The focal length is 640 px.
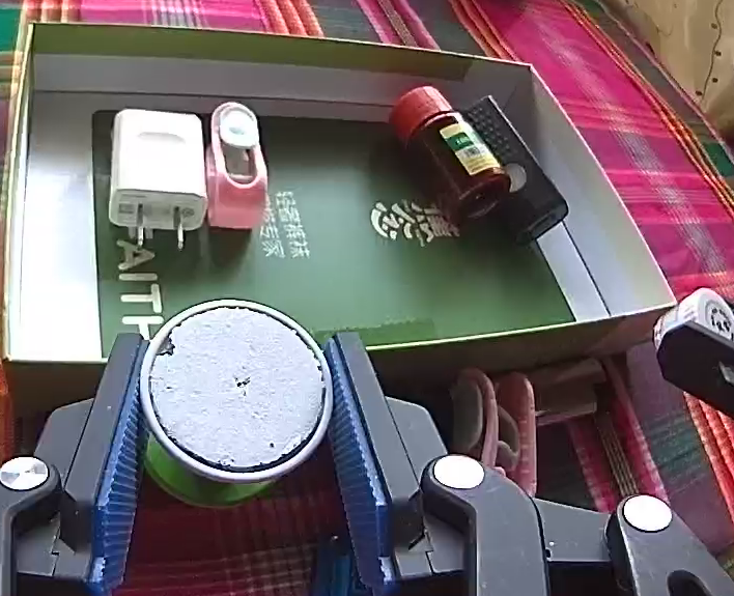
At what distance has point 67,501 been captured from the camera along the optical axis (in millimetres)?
72

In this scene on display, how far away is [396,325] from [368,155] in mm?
85

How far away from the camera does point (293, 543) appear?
0.176 meters

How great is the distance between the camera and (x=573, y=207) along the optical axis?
0.959 feet

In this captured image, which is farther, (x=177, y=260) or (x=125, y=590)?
(x=177, y=260)

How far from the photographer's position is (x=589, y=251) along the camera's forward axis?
28.6cm

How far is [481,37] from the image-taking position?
1.273 ft

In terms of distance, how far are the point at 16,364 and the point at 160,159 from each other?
0.097 m

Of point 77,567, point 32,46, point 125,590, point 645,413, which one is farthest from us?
point 645,413

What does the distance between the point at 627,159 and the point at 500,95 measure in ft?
0.351

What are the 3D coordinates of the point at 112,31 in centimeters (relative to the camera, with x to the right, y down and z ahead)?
(-9.7, -10.3, 21.8)

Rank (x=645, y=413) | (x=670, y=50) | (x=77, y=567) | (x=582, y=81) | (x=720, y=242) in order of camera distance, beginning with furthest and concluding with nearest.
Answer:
(x=670, y=50), (x=582, y=81), (x=720, y=242), (x=645, y=413), (x=77, y=567)

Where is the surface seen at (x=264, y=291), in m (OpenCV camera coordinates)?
(-0.035, -0.002, 0.217)

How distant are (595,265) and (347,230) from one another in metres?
0.120

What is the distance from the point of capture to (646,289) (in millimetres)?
257

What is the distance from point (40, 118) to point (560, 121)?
0.772ft

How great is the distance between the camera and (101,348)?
0.181 meters

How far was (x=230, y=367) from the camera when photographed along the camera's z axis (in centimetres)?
10.6

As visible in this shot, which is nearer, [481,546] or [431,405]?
[481,546]

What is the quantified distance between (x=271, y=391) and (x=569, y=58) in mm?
400

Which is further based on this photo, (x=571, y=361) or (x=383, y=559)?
(x=571, y=361)

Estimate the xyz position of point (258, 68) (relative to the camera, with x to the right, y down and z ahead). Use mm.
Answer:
(-44, -96, 254)

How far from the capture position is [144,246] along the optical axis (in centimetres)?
20.7
